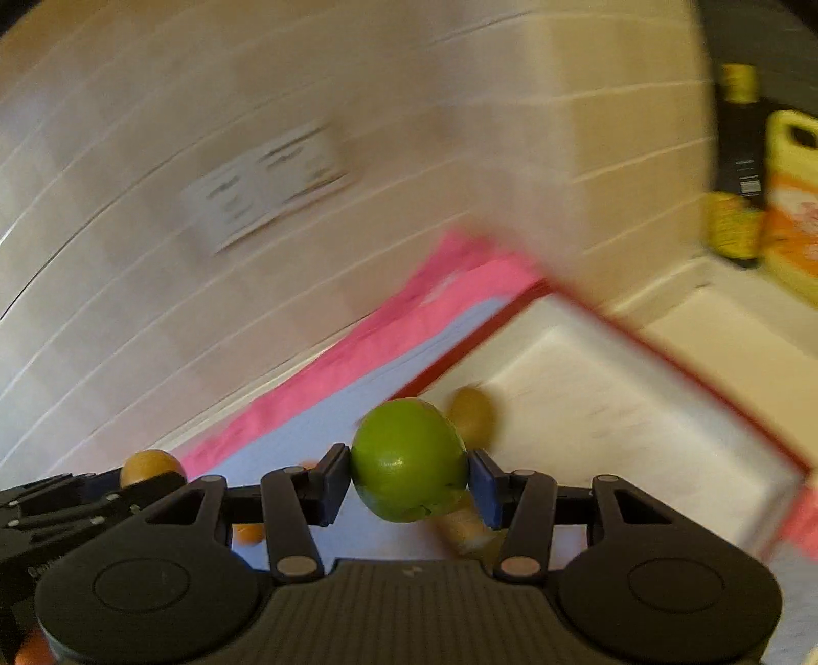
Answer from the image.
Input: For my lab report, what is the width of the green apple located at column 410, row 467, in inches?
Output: I'd say 1.6 in.
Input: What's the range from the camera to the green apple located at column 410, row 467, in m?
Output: Maybe 0.120 m.
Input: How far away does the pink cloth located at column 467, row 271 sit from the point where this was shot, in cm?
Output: 48.0 cm.
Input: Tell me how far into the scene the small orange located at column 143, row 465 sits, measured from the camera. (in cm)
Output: Roughly 16.7 cm.
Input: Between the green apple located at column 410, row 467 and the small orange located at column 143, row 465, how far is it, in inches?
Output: Best guess: 6.2 in.
